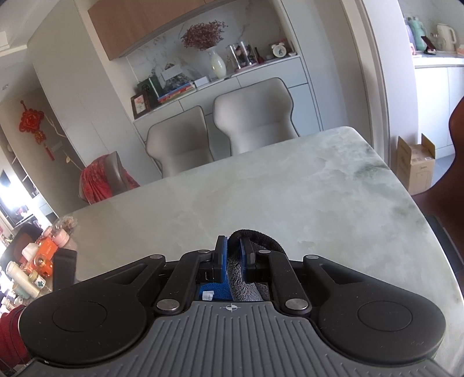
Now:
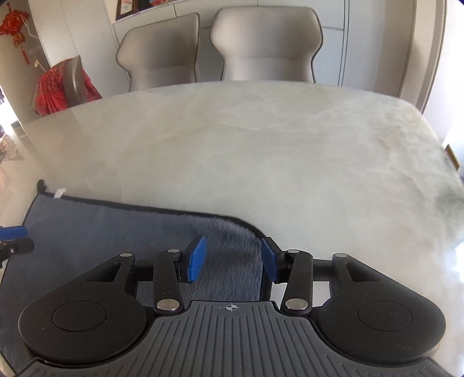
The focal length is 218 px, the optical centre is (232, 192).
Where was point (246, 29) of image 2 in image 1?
[237, 109]
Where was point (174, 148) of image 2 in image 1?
[214, 196]
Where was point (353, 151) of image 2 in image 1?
[302, 171]
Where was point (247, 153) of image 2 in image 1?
[250, 189]
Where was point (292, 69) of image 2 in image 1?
[278, 129]
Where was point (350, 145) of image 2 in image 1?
[300, 169]
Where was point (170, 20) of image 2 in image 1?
[180, 114]
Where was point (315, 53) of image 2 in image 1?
[291, 111]
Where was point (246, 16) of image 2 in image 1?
[234, 99]
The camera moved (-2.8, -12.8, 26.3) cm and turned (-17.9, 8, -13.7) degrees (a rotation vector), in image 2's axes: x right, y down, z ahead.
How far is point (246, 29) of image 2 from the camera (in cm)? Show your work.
In image 1: (237, 109)
Lens distortion: too large to triangulate
Estimated depth ≈ 72.3 cm
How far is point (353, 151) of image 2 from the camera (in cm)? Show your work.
In image 1: (302, 171)
Lens distortion: too large to triangulate
Estimated depth ≈ 24.9 cm
